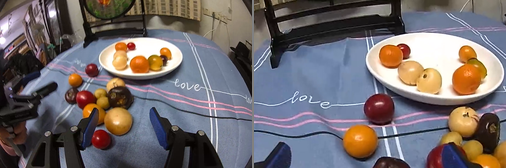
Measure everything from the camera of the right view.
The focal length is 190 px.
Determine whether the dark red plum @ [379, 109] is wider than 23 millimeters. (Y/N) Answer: Y
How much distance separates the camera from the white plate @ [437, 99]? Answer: 223 millimeters
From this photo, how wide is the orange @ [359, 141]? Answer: 38 millimeters
